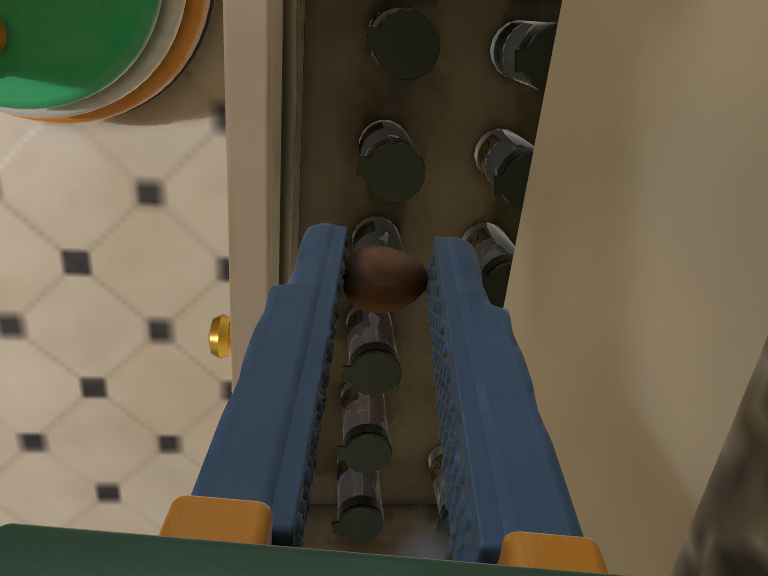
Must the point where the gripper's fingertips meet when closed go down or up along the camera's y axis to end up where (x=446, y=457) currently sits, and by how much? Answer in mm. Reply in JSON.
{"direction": "down", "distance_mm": 39}

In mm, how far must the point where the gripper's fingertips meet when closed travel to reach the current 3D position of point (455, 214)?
355

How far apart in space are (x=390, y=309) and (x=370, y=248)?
0.02m

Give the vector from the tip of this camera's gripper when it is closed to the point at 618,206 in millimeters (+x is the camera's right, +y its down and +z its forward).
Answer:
(70, -16, 14)

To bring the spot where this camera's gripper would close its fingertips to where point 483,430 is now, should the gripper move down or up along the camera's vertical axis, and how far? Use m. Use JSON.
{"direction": "down", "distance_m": 0.031}

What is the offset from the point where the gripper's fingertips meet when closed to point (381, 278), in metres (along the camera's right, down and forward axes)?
(-0.002, 0.006, -0.015)

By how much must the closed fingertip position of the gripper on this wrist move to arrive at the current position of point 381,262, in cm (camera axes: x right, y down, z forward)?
(-0.2, 0.2, -1.5)

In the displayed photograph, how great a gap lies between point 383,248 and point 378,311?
17 millimetres

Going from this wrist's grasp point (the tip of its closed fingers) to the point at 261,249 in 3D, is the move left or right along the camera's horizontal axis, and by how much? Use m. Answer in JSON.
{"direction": "left", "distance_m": 0.057}

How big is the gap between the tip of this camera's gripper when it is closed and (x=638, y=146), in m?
0.08

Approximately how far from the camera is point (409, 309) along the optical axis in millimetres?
549

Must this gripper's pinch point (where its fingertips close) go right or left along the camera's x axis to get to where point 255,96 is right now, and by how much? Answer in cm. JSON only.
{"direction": "left", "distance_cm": 5.3}

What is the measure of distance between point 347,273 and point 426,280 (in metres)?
0.02

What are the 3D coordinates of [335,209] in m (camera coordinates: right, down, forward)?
(-0.041, -0.066, 0.503)

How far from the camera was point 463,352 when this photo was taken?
11.5 centimetres

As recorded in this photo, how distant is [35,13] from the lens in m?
0.66

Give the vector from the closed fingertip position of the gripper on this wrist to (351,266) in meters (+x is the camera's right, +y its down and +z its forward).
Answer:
(-0.009, 0.003, -0.012)

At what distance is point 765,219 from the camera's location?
12.2cm

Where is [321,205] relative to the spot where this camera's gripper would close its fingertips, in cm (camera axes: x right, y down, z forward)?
(-5.3, -6.0, 33.2)

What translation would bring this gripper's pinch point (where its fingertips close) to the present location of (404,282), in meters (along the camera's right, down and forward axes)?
(0.004, 0.007, -0.012)
